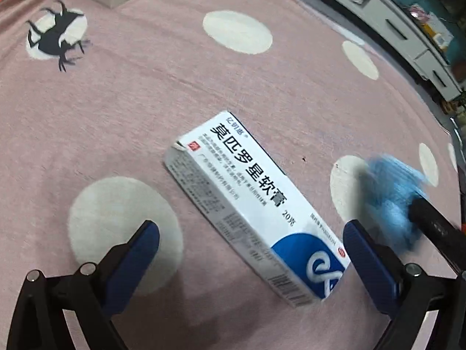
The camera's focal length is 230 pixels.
[INFO] object width the long white-and-blue cardboard medicine box near (255, 205): 0.053 meters.
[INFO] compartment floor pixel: Compartment floor not visible.
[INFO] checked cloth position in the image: No checked cloth in view.
